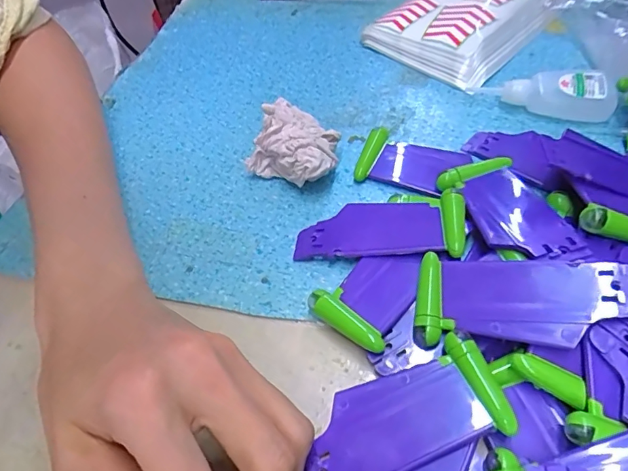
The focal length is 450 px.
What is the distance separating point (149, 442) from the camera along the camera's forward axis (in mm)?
144

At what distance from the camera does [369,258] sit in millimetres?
236

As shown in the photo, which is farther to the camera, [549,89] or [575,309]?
[549,89]

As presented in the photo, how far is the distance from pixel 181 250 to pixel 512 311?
6.99 inches

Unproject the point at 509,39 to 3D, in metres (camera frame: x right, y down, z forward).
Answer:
(0.145, -0.145, 0.337)

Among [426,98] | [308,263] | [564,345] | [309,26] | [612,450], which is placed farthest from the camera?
[309,26]

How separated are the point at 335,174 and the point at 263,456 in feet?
0.581

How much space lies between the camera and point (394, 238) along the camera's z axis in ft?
0.786

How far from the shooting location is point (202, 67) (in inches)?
14.58

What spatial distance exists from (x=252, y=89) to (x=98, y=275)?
0.197m

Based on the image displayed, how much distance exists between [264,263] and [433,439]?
0.123m

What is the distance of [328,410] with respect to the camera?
0.207 metres

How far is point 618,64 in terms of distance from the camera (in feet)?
1.066

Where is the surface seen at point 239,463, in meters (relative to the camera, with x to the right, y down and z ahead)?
(-0.026, 0.079, 0.157)

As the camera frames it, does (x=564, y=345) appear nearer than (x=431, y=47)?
Yes

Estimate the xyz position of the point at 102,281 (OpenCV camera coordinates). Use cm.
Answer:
(-9.6, 2.1, 20.7)

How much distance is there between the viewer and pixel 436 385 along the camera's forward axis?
0.191 m

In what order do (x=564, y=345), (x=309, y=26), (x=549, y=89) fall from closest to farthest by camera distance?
1. (x=564, y=345)
2. (x=549, y=89)
3. (x=309, y=26)

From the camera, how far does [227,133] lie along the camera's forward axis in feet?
1.051

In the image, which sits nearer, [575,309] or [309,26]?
[575,309]

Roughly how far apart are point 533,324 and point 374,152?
0.140 meters

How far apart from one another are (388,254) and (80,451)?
0.157 m

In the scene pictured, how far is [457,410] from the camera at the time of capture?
0.185m
